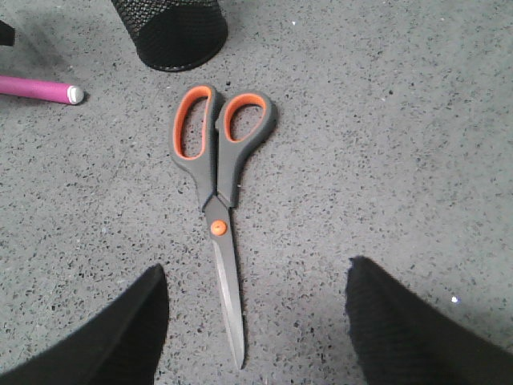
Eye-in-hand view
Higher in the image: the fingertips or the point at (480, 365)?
The fingertips.

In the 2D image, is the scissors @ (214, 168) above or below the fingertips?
Above.

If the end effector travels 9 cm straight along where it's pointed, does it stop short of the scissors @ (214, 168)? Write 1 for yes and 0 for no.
1

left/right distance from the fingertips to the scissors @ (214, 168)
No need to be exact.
Left: 3 cm.

